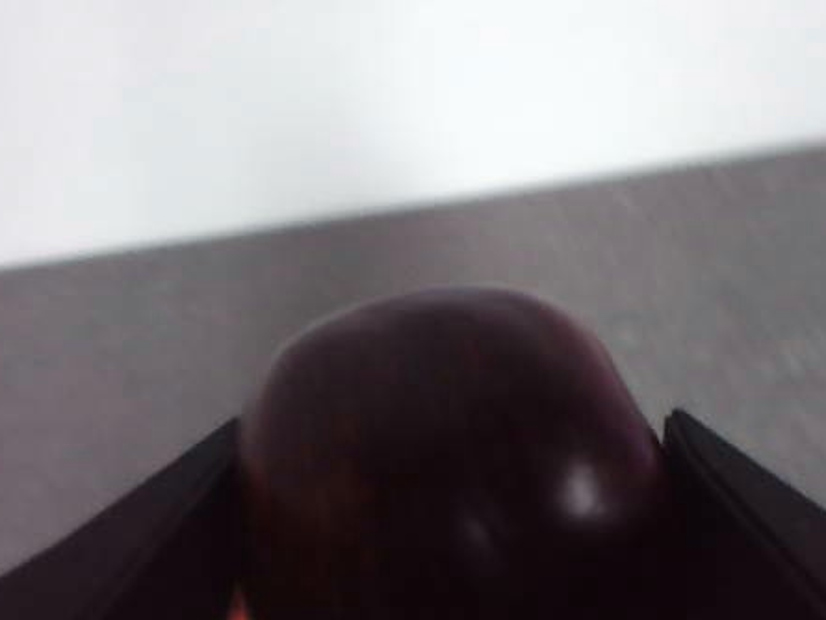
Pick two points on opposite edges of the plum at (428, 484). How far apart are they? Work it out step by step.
Actual span ≈ 5.1 cm
Edge pixels: (245, 484), (669, 484)
Apparent span = 669 − 245 = 424 px
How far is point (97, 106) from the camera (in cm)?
56.2
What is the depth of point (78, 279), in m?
0.67
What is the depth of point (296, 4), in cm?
54.8
